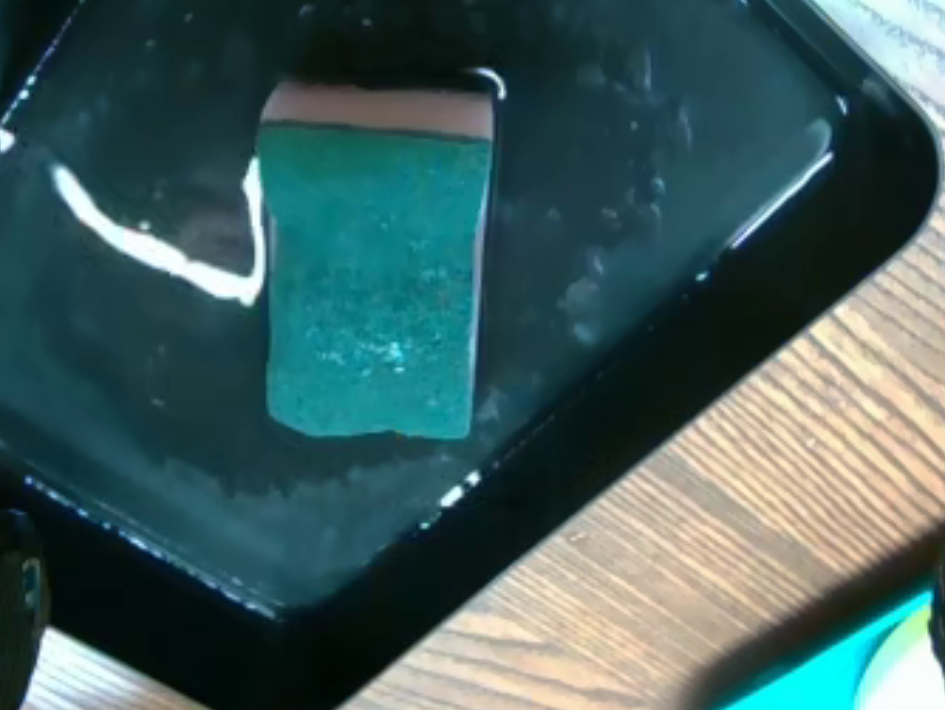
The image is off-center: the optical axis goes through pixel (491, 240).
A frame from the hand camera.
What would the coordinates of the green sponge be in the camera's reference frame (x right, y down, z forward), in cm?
(-2.6, -2.0, 21.2)

